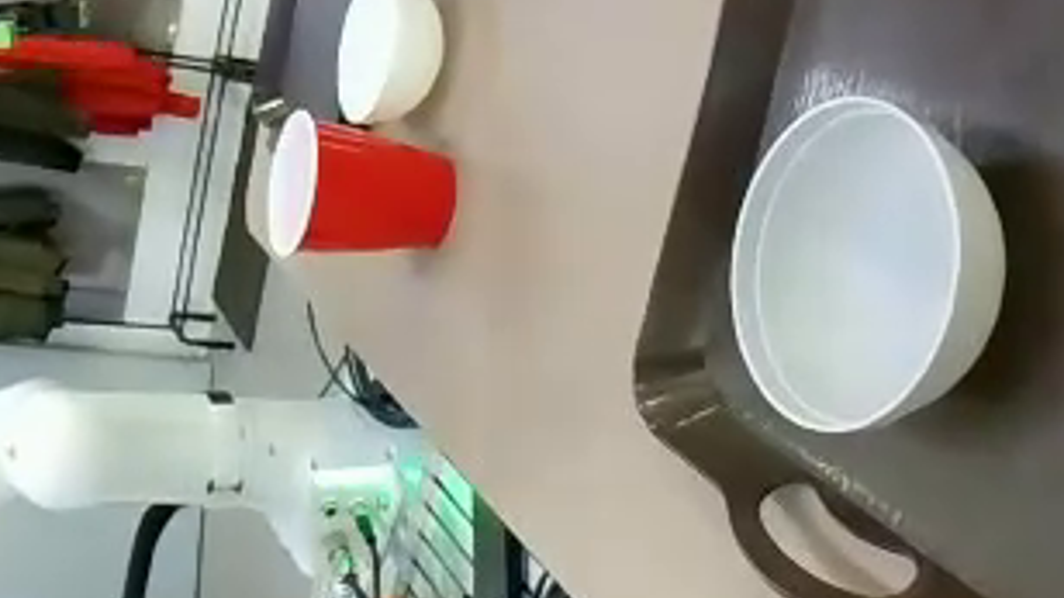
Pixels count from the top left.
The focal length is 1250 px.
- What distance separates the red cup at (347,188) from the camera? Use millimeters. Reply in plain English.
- The range from the camera to the red cup at (347,188) is 789 millimeters.
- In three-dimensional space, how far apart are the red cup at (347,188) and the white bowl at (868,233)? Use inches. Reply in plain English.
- The red cup at (347,188) and the white bowl at (868,233) sit about 16.2 inches from each other.
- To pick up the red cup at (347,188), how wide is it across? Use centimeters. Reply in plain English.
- The estimated width of the red cup at (347,188) is 7.7 centimeters.
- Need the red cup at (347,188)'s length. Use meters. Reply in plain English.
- In real life, the red cup at (347,188) is about 0.127 meters long.
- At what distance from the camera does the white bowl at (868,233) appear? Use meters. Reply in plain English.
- The white bowl at (868,233) appears at a camera distance of 0.441 meters.
